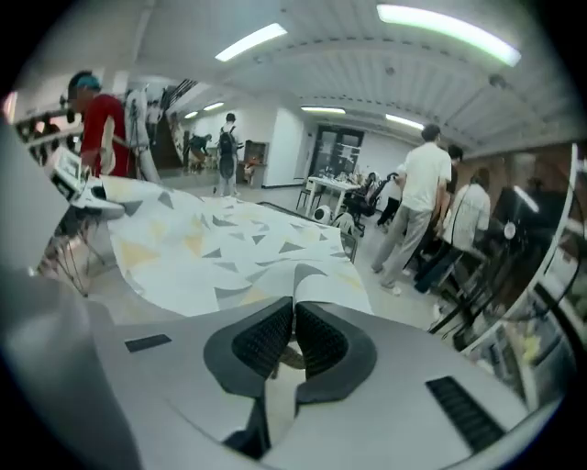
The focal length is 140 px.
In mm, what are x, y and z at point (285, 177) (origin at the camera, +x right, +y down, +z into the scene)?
(-288, -1790, 4579)

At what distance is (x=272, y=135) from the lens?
3.33m

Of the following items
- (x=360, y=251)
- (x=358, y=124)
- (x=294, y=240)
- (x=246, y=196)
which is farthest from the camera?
(x=358, y=124)

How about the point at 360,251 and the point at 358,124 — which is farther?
the point at 358,124

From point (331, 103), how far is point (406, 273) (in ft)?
14.26

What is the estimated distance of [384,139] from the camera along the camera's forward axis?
146.84 inches

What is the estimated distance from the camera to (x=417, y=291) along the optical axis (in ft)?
4.67

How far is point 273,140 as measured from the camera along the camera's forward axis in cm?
344.8

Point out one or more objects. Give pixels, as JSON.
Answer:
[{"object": "fabric", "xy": [212, 243]}]

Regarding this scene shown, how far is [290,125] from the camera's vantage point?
11.860 feet

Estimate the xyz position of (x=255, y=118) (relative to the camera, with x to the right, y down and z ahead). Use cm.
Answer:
(-113.3, -325.3, 336.0)

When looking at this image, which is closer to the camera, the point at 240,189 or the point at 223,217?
the point at 223,217

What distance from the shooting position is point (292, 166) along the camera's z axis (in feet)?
15.04

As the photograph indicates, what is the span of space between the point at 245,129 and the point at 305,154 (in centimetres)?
232.3

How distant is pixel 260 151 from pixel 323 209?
9.081ft

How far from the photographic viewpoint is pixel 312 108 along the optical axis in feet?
10.00

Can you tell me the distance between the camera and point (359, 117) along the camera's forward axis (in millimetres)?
3225

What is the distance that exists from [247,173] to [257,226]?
357.7cm
